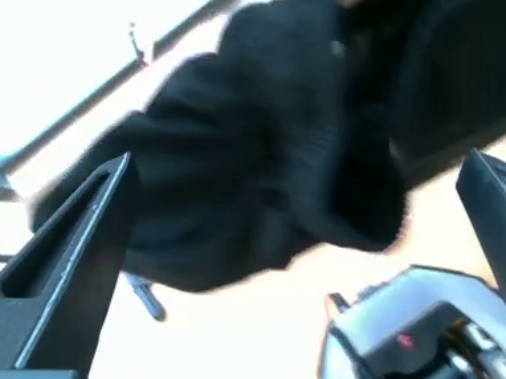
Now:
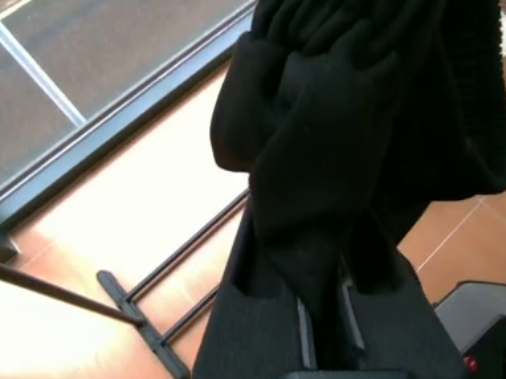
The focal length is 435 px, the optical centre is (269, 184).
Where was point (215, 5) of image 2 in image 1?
out of view
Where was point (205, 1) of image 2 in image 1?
out of view
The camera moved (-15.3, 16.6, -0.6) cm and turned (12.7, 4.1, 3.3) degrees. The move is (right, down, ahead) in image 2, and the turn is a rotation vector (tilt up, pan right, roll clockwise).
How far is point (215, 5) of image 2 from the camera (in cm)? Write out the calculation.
In image 1: out of view, so can't triangulate
Depth ≈ 147.4 cm
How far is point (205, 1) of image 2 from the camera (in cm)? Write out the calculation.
In image 1: out of view, so can't triangulate
Depth ≈ 142.8 cm
